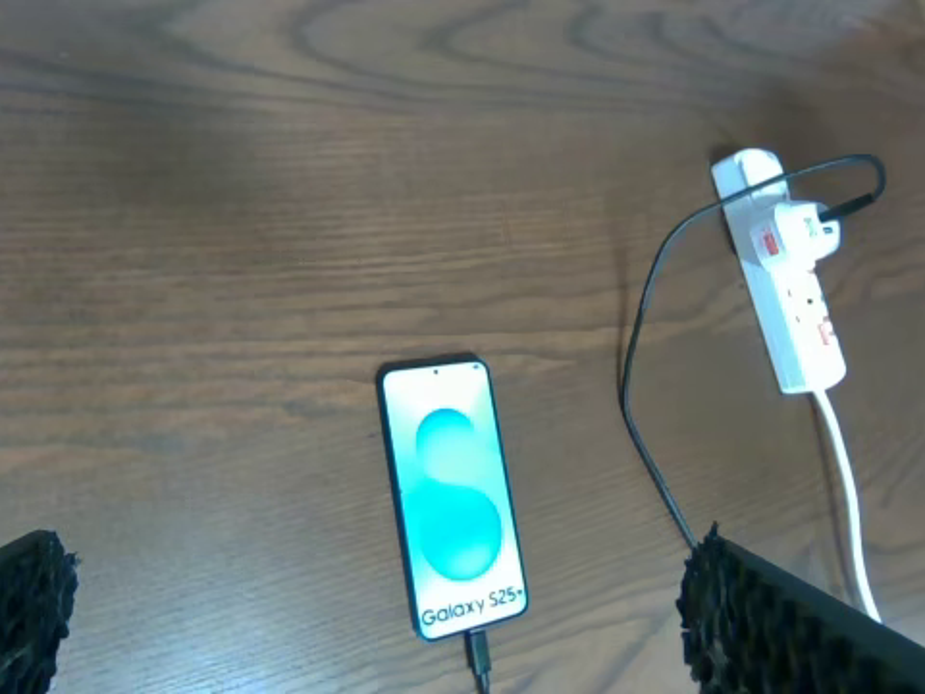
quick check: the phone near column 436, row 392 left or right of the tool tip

right

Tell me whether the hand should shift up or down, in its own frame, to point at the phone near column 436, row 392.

down

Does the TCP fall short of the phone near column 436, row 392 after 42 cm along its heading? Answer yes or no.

no

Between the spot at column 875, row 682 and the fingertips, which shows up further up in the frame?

the fingertips

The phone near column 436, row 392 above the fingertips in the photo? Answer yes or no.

yes

